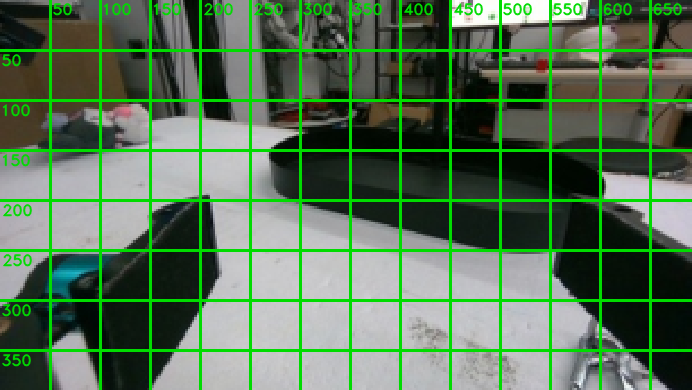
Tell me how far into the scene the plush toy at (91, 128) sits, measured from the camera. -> 468 millimeters.
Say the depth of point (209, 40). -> 1366 millimeters.
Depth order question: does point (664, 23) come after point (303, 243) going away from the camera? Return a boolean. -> True
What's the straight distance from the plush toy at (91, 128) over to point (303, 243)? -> 390 millimeters.
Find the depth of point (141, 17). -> 1963 millimeters.
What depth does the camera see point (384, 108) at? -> 2725 millimeters.
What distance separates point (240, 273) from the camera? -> 224 millimeters.
